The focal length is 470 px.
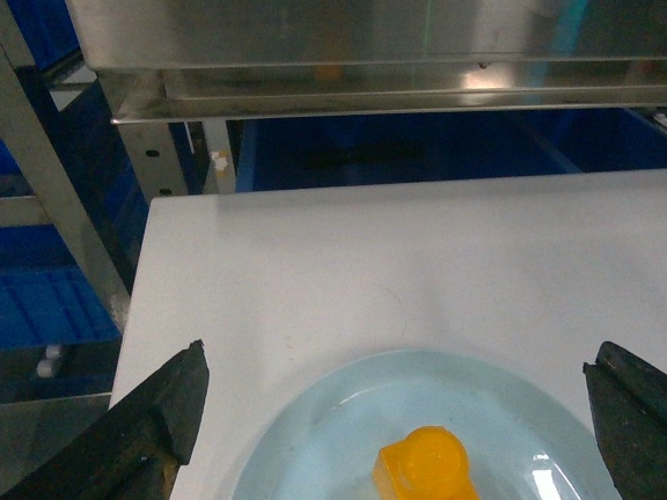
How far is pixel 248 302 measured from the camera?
0.291 meters

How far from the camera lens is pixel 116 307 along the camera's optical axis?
0.613 meters

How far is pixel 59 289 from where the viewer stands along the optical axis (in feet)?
2.439

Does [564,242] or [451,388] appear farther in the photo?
[564,242]

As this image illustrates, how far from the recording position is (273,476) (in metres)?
0.212

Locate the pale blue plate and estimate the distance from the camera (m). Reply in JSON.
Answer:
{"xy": [310, 438], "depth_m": 0.224}

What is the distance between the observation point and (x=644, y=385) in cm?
8.1

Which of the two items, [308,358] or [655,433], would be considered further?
[308,358]

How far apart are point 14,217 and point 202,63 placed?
1.113ft

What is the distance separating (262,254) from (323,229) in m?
0.047

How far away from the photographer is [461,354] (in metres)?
0.263

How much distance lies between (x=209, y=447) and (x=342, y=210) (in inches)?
7.38

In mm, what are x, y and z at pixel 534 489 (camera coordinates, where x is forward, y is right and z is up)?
(210, 93, -111)

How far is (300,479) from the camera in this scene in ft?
0.698

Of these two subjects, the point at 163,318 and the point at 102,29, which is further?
the point at 163,318

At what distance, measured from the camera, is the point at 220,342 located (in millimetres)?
271

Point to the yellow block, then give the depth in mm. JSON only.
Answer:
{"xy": [437, 484], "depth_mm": 161}

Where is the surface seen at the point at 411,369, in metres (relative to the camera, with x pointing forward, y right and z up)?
(0.243, 0.041, -0.063)

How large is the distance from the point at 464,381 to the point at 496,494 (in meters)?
0.055
